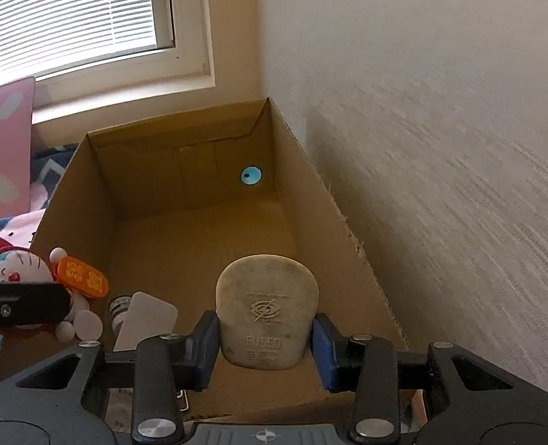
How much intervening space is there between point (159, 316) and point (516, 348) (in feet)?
0.82

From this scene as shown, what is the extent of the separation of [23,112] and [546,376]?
28.35 inches

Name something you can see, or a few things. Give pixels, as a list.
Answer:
- small bottle (120, 309)
- box (316, 206)

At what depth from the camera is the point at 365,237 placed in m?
0.32

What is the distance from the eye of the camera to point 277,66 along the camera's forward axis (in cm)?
48.4

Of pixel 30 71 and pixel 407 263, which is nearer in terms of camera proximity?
pixel 407 263

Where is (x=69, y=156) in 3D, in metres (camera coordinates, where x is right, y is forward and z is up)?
(-0.337, 0.544, 0.111)

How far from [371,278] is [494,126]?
0.332 feet

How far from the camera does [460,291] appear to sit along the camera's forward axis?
20.0 centimetres

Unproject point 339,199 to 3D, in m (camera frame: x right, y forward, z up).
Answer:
(0.065, 0.366, 0.023)

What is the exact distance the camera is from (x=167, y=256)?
0.39 meters

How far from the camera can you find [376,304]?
0.619 ft

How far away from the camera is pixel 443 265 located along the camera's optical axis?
21.5 centimetres

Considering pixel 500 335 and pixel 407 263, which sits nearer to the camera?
pixel 500 335

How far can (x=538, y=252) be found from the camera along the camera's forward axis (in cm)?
13.7

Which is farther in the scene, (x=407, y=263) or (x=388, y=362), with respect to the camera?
(x=407, y=263)

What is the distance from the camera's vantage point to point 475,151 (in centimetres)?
16.9

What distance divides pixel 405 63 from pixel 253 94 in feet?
1.40
